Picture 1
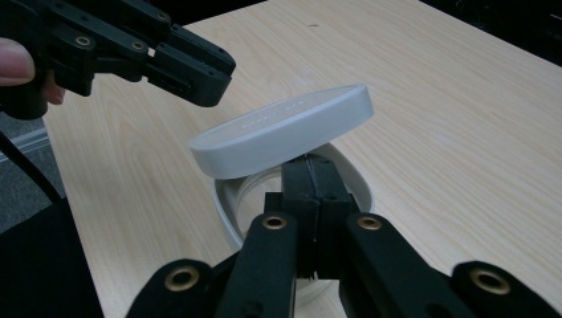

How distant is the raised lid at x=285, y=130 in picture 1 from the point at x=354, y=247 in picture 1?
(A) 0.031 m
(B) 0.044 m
(B) 0.044 m
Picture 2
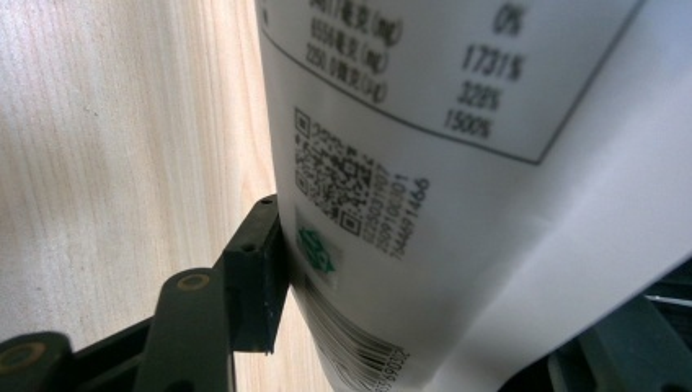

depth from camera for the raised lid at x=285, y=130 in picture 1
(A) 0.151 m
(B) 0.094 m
(B) 0.094 m
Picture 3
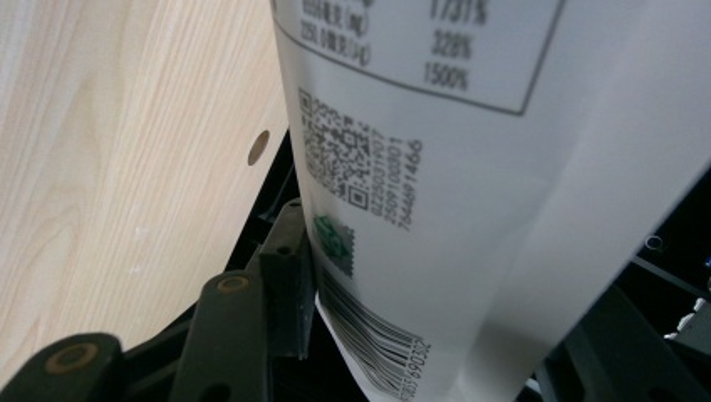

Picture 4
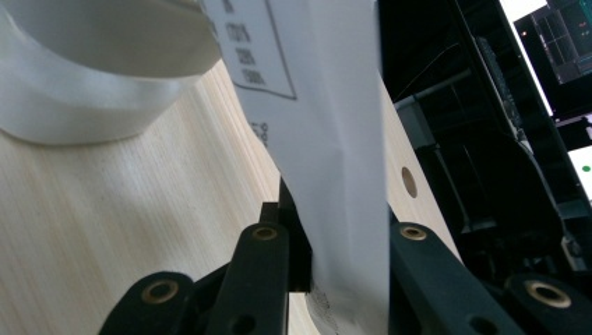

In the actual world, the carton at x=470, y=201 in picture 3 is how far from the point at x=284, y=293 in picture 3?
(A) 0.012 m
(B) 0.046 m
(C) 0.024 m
(B) 0.046 m
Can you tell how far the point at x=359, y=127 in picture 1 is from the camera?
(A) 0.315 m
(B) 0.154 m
(A) 0.315 m
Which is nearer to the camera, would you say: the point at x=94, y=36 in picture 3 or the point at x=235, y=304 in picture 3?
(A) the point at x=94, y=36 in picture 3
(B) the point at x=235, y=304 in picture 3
(B) the point at x=235, y=304 in picture 3
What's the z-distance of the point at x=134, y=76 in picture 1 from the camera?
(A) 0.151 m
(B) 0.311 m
(A) 0.151 m
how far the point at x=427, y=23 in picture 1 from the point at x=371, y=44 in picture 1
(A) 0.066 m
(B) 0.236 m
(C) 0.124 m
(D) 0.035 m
(C) 0.124 m
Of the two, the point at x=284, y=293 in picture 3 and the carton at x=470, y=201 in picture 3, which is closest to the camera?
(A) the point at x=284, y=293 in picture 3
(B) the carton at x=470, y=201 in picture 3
(B) the carton at x=470, y=201 in picture 3
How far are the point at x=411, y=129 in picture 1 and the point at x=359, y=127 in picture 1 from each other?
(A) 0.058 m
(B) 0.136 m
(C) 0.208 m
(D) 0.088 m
(A) 0.058 m
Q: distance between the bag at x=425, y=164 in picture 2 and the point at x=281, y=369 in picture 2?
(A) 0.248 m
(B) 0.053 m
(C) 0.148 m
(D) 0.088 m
(A) 0.248 m
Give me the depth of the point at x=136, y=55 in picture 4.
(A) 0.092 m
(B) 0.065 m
(A) 0.092 m
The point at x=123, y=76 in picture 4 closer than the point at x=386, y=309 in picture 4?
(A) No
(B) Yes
(A) No
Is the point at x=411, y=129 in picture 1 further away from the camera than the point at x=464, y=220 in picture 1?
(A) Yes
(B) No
(A) Yes
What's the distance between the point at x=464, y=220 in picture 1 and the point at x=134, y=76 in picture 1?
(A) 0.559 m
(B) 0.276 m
(B) 0.276 m
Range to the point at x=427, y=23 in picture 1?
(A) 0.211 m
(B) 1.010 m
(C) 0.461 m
(C) 0.461 m
